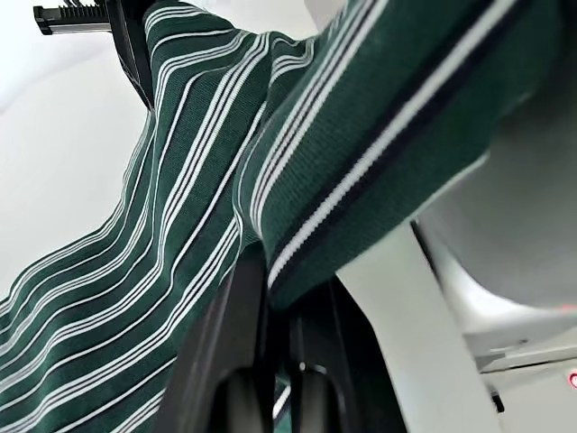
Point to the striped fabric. 135,299
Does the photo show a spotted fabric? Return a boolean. false
